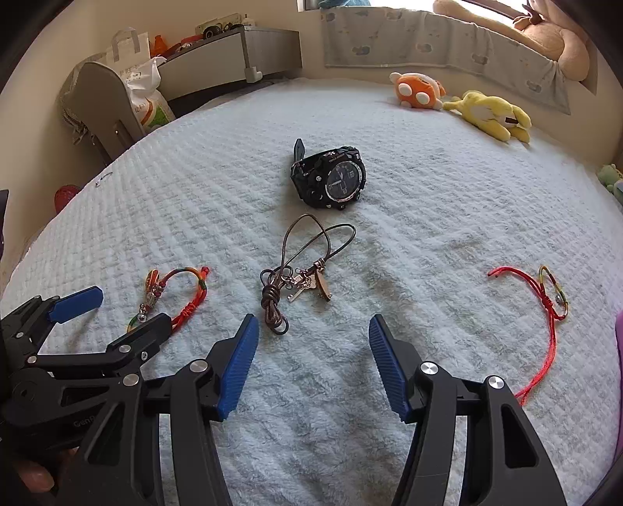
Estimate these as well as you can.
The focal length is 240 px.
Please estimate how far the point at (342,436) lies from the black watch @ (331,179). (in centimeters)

around 18.1 cm

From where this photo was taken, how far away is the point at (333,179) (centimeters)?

around 19.0 cm

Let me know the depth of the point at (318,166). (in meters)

around 0.185 m

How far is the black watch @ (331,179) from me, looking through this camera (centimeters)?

around 18.9 cm

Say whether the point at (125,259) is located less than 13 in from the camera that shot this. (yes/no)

yes

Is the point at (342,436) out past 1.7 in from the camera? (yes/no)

yes

